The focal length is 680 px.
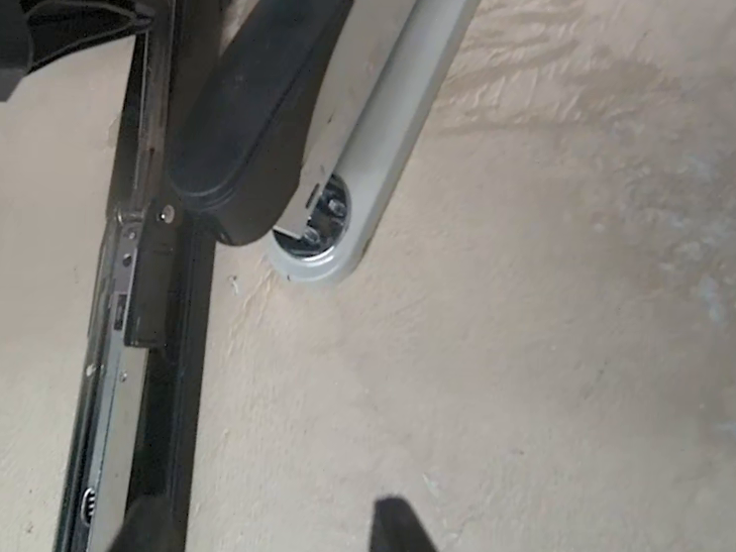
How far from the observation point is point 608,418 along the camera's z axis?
0.186 meters

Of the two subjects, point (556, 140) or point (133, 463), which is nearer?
point (556, 140)

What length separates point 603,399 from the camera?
0.613 feet

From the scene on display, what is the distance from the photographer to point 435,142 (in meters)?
0.210

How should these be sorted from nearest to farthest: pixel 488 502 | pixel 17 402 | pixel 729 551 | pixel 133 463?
pixel 729 551 → pixel 488 502 → pixel 133 463 → pixel 17 402

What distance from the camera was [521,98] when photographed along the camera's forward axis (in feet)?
0.660

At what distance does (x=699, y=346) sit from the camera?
0.588 ft

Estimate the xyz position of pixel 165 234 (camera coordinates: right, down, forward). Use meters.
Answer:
(-0.069, -0.013, 0.223)

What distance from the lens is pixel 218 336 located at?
0.236m

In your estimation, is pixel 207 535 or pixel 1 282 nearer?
pixel 207 535

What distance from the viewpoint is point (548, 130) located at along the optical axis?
0.646 feet

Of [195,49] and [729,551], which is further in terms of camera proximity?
[195,49]

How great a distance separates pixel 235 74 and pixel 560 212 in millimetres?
95

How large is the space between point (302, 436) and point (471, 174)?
9.1 centimetres

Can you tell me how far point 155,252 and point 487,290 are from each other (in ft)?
0.345

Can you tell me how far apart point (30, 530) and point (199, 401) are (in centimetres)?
9.1

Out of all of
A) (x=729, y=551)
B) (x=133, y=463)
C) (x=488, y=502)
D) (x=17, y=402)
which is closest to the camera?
(x=729, y=551)

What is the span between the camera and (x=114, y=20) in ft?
0.693

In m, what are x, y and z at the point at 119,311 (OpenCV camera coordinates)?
(-0.082, 0.010, 0.218)

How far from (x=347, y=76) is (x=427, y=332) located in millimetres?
74

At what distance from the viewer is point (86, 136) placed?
274mm

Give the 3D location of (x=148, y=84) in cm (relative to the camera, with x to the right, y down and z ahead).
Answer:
(-7.8, -6.4, 22.7)
